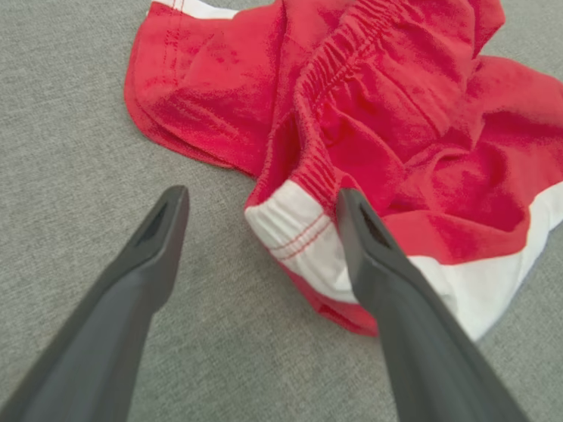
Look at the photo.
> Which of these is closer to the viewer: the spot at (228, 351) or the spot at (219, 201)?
the spot at (228, 351)
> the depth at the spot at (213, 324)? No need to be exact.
14 centimeters
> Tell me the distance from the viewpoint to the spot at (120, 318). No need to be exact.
7 centimeters
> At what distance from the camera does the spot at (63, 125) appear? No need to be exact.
15 centimeters
